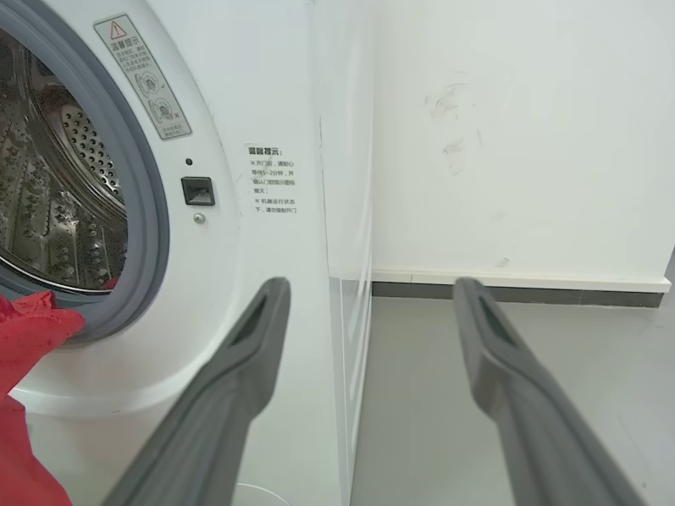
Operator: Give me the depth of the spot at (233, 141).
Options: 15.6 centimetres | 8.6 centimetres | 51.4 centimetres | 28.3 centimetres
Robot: 28.3 centimetres
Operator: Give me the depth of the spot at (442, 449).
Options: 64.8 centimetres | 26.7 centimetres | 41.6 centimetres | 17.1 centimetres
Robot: 64.8 centimetres
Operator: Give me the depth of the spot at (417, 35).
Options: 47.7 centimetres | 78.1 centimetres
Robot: 78.1 centimetres
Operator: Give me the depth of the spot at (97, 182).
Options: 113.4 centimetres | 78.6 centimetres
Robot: 78.6 centimetres
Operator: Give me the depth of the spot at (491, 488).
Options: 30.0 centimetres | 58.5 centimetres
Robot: 58.5 centimetres
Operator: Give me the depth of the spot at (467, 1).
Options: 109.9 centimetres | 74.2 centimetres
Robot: 74.2 centimetres
